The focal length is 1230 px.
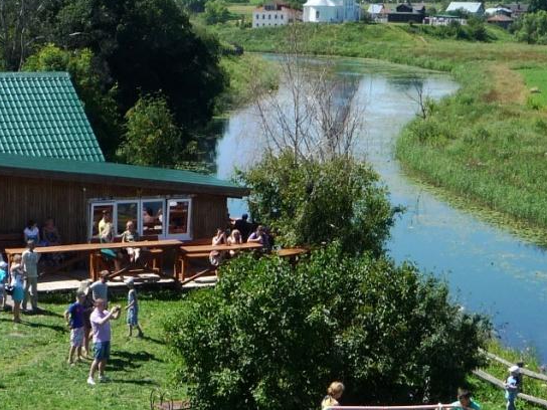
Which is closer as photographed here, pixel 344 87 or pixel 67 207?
pixel 67 207

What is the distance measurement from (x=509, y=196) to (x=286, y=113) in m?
10.2

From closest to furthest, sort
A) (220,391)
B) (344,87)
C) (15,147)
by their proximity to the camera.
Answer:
(220,391) → (15,147) → (344,87)

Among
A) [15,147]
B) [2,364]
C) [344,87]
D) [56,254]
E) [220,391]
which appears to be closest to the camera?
[220,391]

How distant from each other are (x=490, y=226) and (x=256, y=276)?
2526 cm

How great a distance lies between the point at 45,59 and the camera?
4901 centimetres

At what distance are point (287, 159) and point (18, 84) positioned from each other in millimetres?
7763

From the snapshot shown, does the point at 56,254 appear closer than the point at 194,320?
No

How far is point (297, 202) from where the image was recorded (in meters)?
30.8

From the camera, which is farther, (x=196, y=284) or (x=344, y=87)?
(x=344, y=87)

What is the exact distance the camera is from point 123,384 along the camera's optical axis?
66.7ft

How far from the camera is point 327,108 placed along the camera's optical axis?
41.6 m

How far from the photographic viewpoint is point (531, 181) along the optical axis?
48340 millimetres

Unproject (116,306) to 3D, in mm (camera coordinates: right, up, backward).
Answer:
(-3134, -2030, -24599)

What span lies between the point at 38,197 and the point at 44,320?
4.48 meters

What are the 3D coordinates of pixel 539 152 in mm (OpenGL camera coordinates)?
(11708, 2325, -53838)

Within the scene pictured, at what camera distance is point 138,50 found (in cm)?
5986

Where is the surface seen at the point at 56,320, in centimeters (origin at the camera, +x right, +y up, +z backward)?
(-425, -225, -2425)

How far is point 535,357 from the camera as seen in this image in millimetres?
26877

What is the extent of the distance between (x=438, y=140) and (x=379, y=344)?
135 feet

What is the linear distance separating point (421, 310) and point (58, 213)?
39.4 ft

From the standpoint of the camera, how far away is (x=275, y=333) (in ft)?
58.5

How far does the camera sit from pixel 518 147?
181ft
